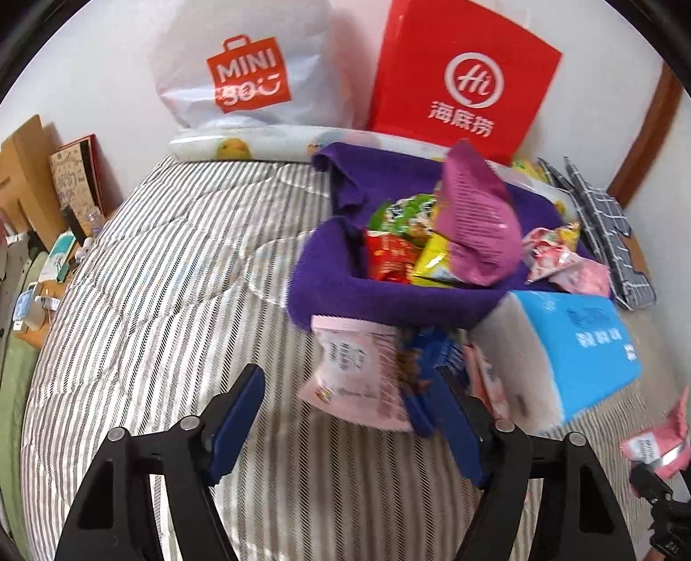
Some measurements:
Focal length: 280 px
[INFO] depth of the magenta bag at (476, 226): 14.8 cm.
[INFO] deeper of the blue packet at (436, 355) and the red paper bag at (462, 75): The red paper bag.
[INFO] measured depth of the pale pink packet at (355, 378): 12.5 cm.
